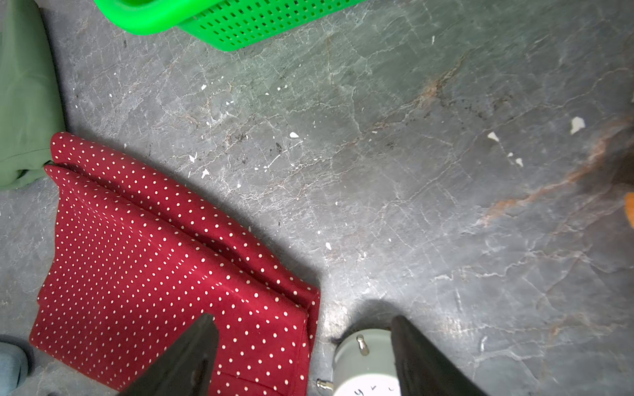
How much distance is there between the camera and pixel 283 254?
8.76 inches

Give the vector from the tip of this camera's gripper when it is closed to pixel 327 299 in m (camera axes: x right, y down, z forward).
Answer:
(0.020, 0.038, 0.115)

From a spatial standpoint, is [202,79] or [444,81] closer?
[444,81]

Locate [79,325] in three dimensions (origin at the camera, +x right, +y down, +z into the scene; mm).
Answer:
(-297, 156, 292)

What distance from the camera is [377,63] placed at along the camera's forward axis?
0.191 m

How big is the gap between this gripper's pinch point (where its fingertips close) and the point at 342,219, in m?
0.118

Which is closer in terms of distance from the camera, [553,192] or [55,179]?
[553,192]

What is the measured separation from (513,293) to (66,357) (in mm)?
505

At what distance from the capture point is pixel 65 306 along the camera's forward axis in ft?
0.993

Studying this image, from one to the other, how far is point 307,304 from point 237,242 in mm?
83

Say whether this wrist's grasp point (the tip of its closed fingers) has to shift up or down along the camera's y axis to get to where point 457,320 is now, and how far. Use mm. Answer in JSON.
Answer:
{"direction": "down", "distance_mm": 41}

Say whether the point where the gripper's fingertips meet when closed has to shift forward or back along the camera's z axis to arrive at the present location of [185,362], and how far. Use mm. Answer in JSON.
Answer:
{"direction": "back", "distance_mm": 24}

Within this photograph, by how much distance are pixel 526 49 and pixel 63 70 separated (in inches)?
21.15

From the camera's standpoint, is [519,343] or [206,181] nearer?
[519,343]

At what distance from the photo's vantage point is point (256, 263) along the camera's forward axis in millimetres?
205

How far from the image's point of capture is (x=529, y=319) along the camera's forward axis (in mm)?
163

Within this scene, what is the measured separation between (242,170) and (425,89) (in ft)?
0.595

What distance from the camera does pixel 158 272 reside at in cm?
25.1

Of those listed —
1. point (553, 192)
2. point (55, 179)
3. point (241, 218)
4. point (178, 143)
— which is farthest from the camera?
point (55, 179)

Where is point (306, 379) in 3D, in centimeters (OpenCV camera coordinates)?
(0.1, 15.3, 20.0)

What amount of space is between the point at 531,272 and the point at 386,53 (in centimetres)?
19.3

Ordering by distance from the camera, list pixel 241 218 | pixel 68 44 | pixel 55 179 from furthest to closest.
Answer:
pixel 68 44, pixel 55 179, pixel 241 218

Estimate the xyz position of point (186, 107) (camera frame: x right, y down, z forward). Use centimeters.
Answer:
(-13.6, -9.7, 25.4)

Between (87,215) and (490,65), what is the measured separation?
1.482 ft

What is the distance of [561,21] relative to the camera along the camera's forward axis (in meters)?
0.154

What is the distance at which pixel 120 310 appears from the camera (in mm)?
272

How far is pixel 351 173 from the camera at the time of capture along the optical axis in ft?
0.656
